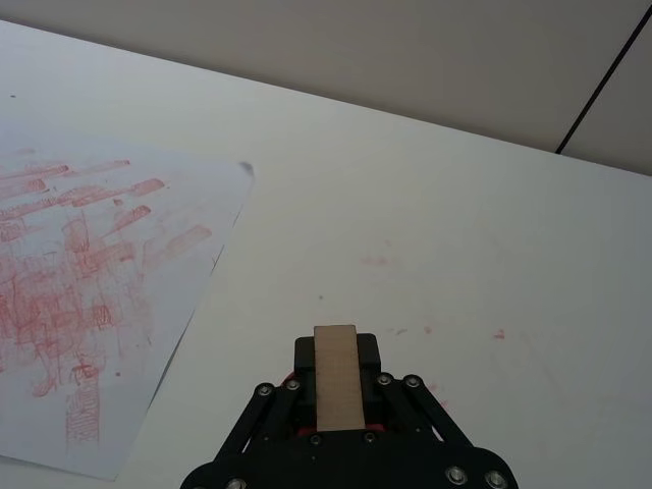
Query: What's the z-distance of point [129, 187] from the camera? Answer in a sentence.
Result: The distance from the camera to point [129, 187] is 273 mm.
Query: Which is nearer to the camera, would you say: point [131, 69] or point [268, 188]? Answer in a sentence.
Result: Out of point [131, 69] and point [268, 188], closest to the camera is point [268, 188].
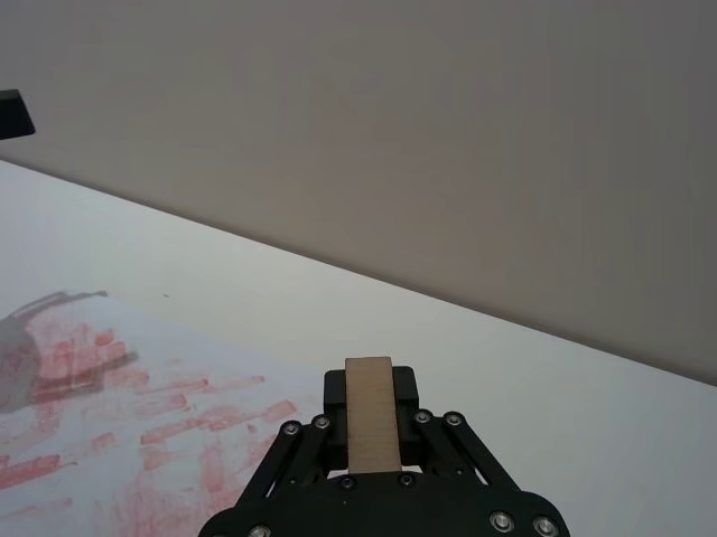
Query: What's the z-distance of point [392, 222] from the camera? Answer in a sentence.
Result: The distance from the camera to point [392, 222] is 398 mm.
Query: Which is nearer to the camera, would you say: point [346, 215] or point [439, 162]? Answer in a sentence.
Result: Out of point [346, 215] and point [439, 162], closest to the camera is point [439, 162].
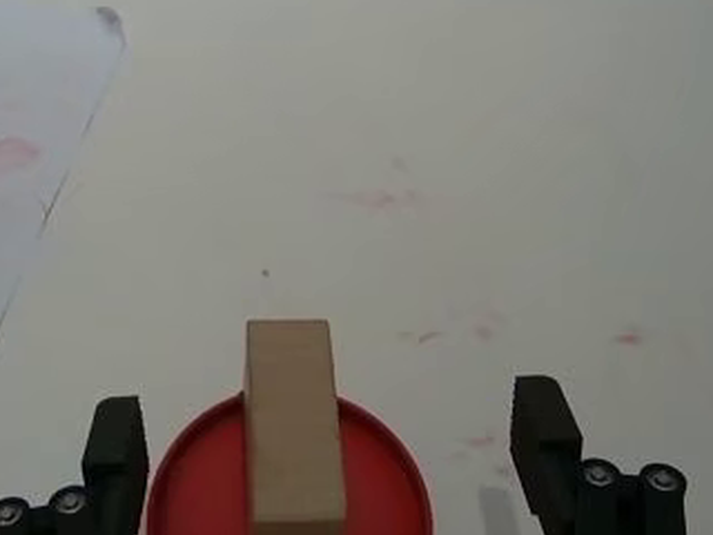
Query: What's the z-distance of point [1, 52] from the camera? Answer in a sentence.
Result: The distance from the camera to point [1, 52] is 292 mm.
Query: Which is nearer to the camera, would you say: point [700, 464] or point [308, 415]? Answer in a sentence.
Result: Out of point [700, 464] and point [308, 415], closest to the camera is point [308, 415].
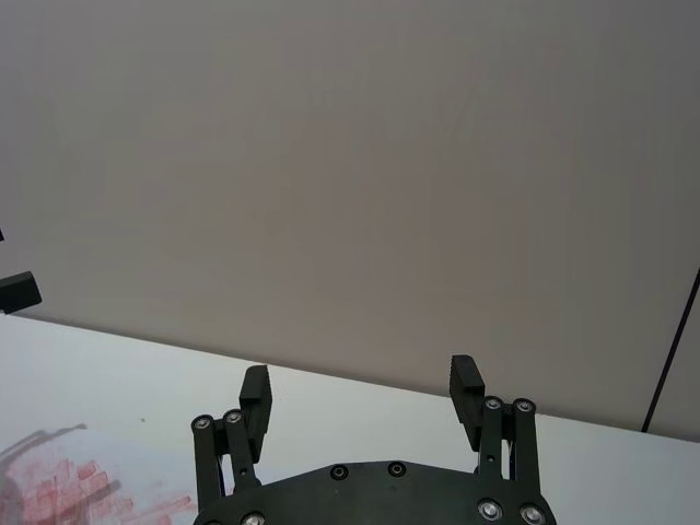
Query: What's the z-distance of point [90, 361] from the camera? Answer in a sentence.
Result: The distance from the camera to point [90, 361] is 456 mm.
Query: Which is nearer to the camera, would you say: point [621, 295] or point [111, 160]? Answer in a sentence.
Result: Out of point [621, 295] and point [111, 160], closest to the camera is point [621, 295].
